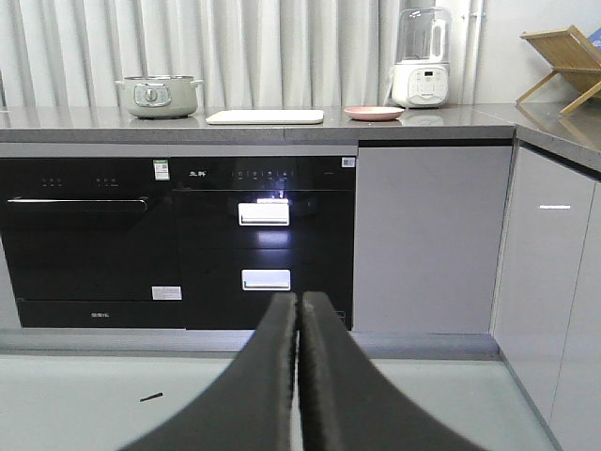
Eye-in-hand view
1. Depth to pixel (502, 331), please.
151.1 centimeters
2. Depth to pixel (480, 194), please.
144.9 centimeters
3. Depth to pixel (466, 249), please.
151.4 centimeters
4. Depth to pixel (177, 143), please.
144.2 centimeters
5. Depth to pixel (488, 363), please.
162.0 centimeters
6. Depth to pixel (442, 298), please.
157.7 centimeters
